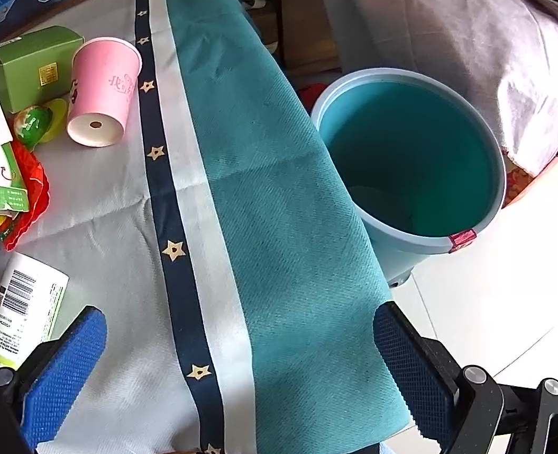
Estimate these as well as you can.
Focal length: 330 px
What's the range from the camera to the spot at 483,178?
32.6 cm
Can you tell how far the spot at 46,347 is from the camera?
7.2 cm
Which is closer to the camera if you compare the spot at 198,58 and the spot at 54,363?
The spot at 54,363
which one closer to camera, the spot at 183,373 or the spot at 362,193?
The spot at 183,373
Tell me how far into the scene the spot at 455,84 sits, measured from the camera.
35.9 cm
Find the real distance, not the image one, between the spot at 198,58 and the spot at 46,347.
31.2 cm
